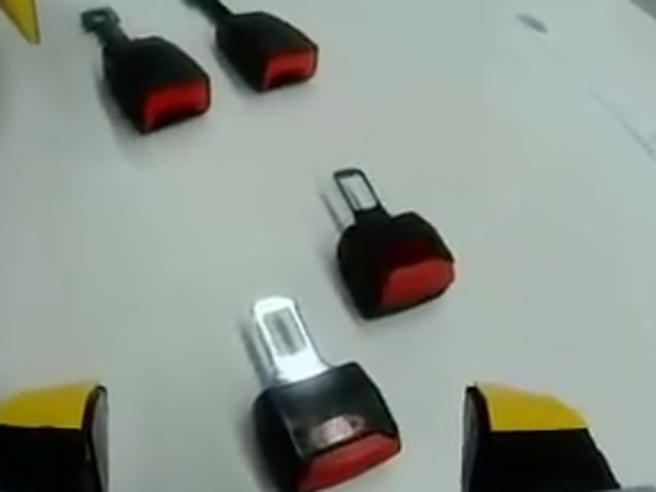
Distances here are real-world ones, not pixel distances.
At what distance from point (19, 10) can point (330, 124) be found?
0.219 m

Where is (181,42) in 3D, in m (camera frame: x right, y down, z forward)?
(-0.113, -0.160, 0.344)

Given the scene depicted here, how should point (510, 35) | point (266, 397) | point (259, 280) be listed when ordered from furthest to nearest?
point (510, 35), point (259, 280), point (266, 397)

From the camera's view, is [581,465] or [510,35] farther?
[510,35]

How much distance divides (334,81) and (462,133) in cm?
11.2

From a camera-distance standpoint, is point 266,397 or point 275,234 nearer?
point 266,397

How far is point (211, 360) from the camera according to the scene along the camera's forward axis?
0.213 meters

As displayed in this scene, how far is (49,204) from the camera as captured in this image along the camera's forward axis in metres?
0.232

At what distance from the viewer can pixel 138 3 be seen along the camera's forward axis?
1.184 ft

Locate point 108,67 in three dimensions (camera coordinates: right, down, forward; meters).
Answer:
(-0.145, -0.117, 0.282)

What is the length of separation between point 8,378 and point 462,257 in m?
0.258

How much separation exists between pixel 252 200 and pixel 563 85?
42.1cm

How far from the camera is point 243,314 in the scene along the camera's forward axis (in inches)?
9.11

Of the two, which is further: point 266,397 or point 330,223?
point 330,223

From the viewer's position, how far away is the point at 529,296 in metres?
0.291

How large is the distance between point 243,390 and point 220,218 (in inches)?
3.86

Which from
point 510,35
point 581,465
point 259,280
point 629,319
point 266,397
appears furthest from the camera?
point 510,35

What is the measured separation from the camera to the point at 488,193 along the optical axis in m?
0.340

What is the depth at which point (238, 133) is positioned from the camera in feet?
0.996

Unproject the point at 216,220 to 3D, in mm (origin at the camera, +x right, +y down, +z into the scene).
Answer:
(-61, -13, 258)

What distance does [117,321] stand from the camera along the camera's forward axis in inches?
8.23

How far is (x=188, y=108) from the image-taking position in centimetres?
27.9

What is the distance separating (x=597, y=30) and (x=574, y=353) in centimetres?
65.1
